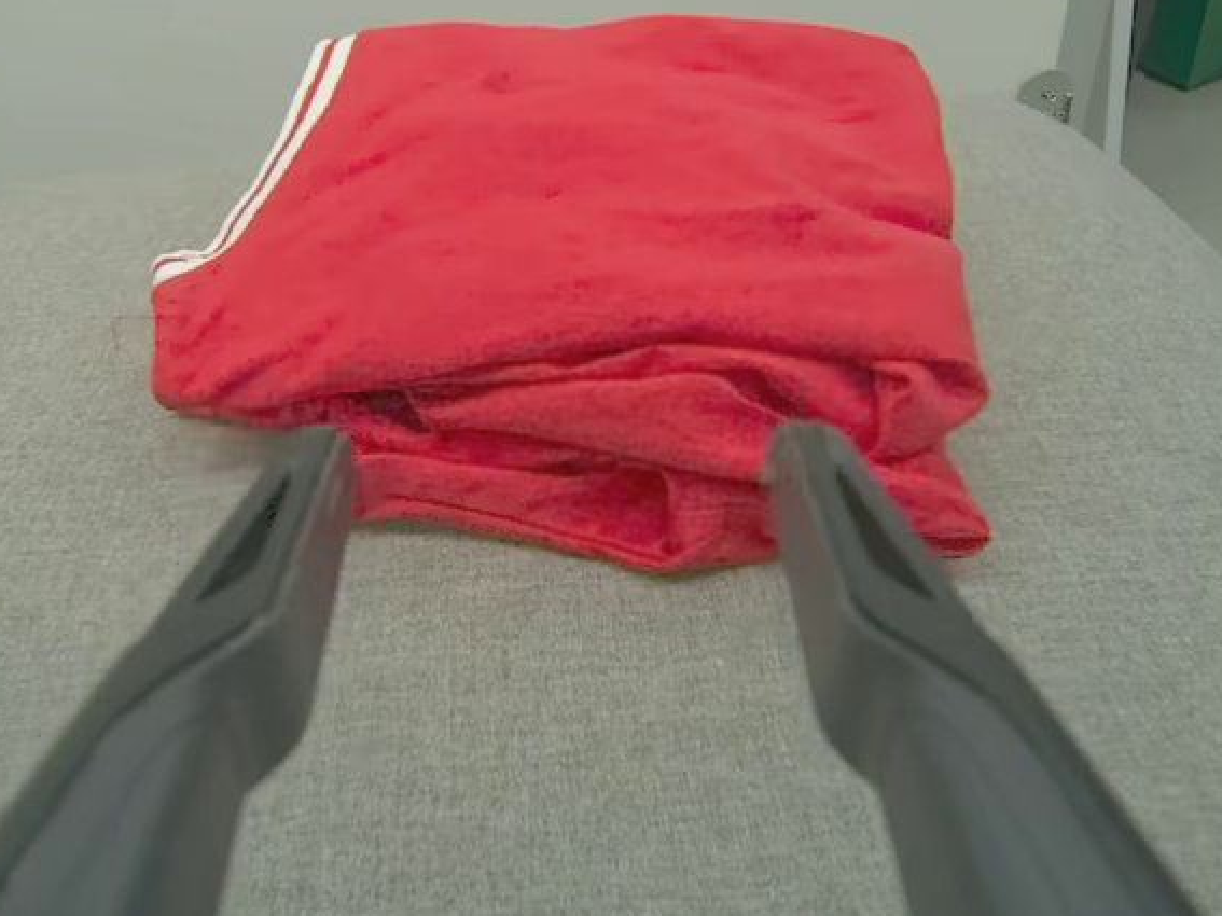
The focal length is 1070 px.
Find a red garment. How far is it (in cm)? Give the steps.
Location: (576, 259)
Opposite edges: (154, 294), (964, 294)
Size in the image = 964 - 154 = 810 px
Actual size ≈ 19.0 cm
Depth = focal length × actual size / size in the image = 1070 × 19.0 / 810 = 25.1 cm
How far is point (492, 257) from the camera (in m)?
0.244
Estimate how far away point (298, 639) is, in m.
0.088
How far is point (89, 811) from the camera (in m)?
0.068
